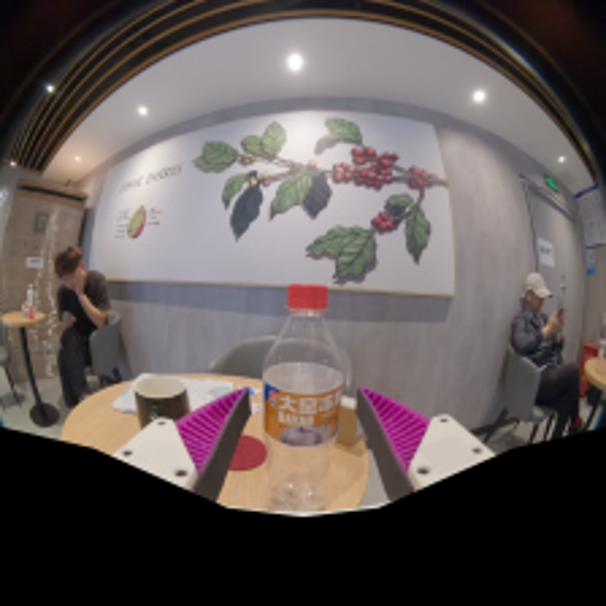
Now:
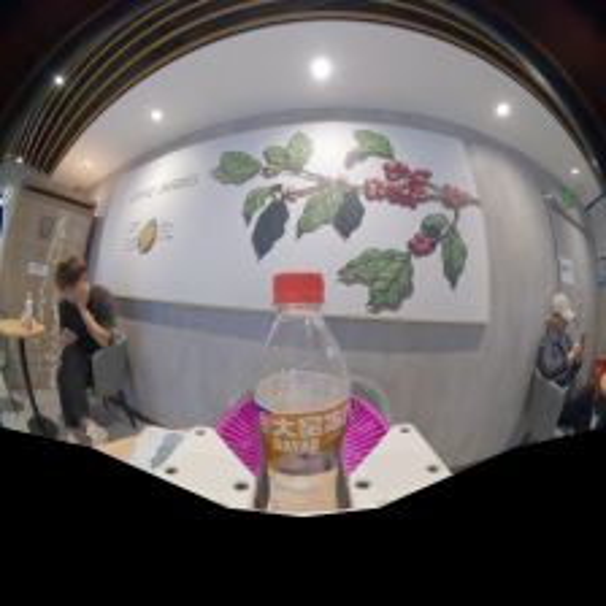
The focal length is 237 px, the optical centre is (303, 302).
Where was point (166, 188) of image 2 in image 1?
[153, 177]
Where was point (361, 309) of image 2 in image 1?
[327, 281]
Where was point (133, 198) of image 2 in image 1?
[123, 188]
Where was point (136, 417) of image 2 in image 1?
hidden
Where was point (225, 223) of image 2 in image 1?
[207, 207]
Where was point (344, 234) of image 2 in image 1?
[312, 213]
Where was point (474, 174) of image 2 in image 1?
[444, 156]
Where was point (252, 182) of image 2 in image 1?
[231, 169]
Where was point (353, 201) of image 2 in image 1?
[321, 184]
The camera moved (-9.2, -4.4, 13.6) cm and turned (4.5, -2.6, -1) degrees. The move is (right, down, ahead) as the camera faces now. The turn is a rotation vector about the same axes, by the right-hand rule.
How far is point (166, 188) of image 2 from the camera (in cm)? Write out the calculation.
In image 1: (153, 177)
Lens distortion: too large to triangulate
Depth ~ 142.0 cm
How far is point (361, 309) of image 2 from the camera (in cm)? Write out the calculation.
In image 1: (327, 281)
Lens distortion: small
With the camera's turn undone = (327, 281) rotated by (-4.5, 2.6, 1) degrees = (338, 300)
Parallax in x = 338 - 361 = -23 px
Pixels from centre = 338 - 303 = 35 px
Depth = (focal length * move right - pixels from centre * move ahead) / parallax = (237 * (-9.2) - 35 * 13.6) / (-23) = (-2180.4 - 476) / (-23) = -2656.4 / (-23) = 115.5 cm
